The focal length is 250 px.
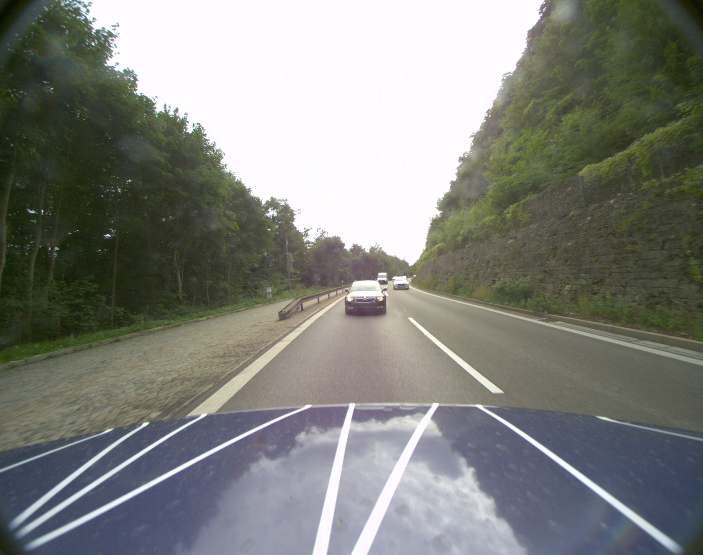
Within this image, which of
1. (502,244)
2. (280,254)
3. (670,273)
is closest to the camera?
(670,273)

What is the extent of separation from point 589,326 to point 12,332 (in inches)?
764

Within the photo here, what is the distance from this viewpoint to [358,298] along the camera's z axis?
455 inches

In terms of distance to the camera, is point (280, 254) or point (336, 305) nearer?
point (336, 305)

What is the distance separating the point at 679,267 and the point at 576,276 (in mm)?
2842

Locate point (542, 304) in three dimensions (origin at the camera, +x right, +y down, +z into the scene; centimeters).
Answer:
(668, 87, 872)

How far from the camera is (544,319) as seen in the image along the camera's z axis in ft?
27.7

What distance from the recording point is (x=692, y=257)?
18.8 ft

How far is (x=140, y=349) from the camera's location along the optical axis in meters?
8.12

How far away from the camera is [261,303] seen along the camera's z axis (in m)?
22.9

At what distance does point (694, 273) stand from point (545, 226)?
5970 mm

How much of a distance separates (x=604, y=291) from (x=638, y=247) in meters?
1.48

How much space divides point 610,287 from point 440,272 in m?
20.0

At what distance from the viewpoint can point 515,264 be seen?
1256 centimetres

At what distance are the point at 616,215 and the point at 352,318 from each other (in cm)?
938

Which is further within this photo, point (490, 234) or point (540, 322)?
point (490, 234)

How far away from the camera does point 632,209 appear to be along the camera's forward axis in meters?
7.30

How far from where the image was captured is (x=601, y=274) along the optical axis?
25.7 feet

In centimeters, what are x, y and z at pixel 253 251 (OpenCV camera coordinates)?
(-1155, -338, 2884)

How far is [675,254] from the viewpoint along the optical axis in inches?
242

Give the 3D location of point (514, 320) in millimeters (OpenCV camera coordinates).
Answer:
(5718, 1441, 8744)

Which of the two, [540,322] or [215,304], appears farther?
[215,304]

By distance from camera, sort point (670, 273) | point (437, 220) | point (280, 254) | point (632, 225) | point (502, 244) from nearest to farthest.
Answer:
point (670, 273) < point (632, 225) < point (502, 244) < point (280, 254) < point (437, 220)
